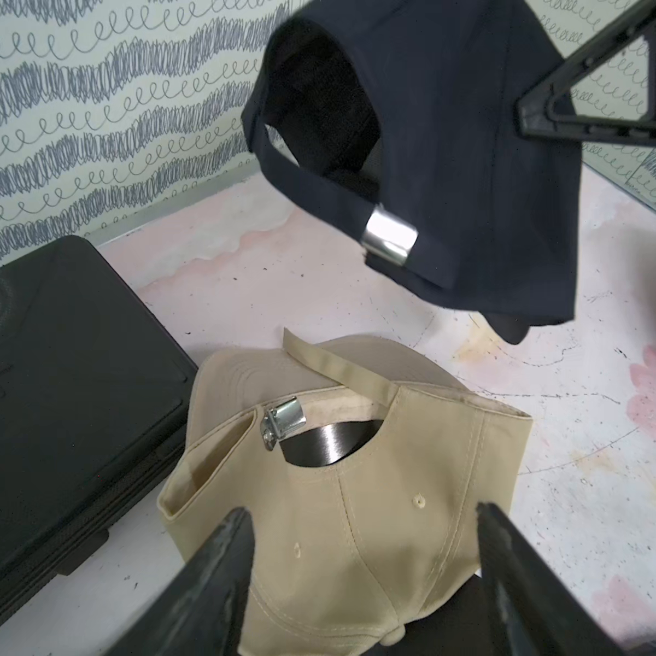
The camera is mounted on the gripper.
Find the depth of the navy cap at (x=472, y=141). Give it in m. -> 0.177 m
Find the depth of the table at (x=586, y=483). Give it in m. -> 0.317 m
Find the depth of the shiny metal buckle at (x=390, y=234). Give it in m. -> 0.156 m
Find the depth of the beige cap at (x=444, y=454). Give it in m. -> 0.247 m
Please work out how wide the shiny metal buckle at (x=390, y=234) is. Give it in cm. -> 2.2 cm
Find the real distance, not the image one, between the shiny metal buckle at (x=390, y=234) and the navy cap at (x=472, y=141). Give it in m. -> 0.065 m
